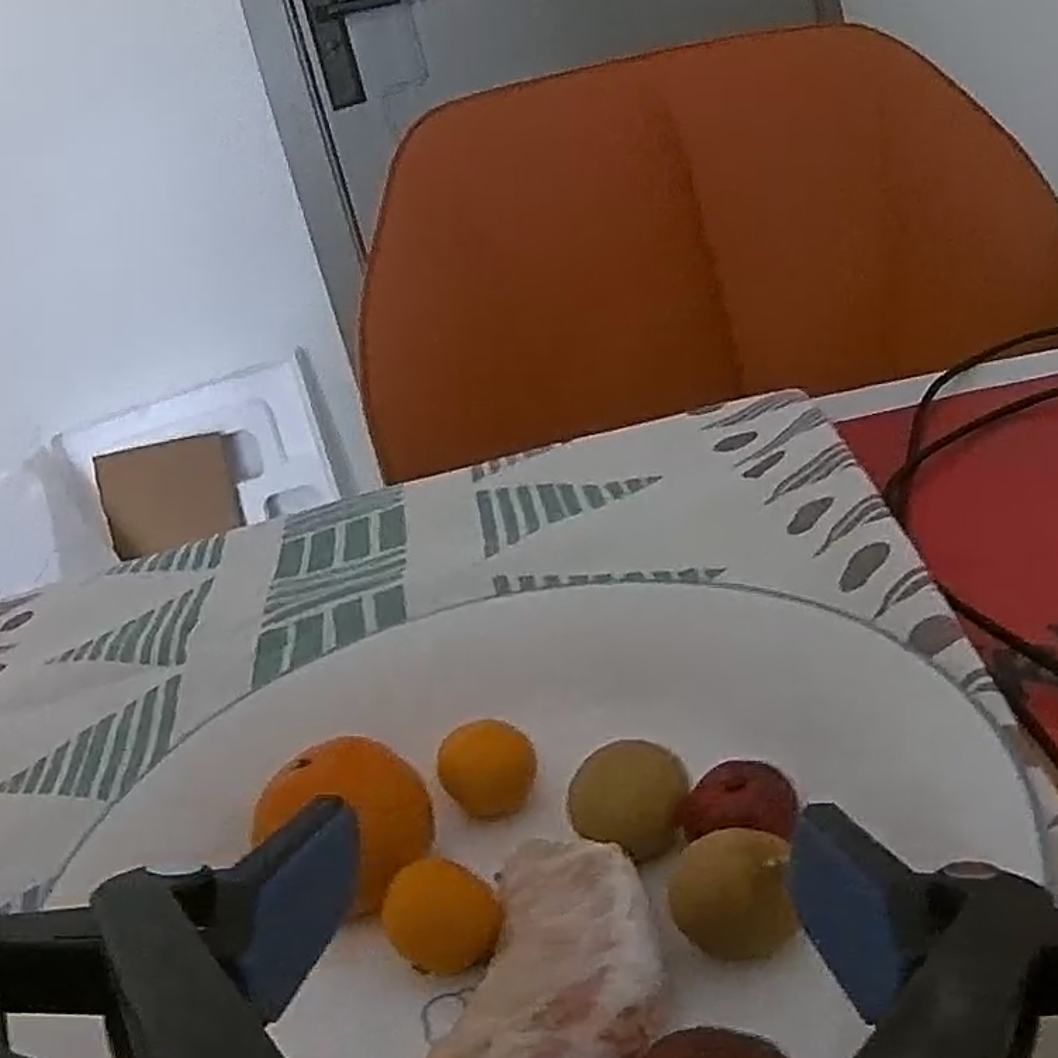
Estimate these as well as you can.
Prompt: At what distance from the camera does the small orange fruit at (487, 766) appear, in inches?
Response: 9.6

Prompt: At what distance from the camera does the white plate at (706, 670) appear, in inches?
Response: 9.7

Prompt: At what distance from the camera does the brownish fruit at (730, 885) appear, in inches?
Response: 7.4

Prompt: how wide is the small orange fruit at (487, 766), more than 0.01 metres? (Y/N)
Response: Y

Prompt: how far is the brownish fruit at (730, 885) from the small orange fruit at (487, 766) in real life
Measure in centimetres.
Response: 7.4

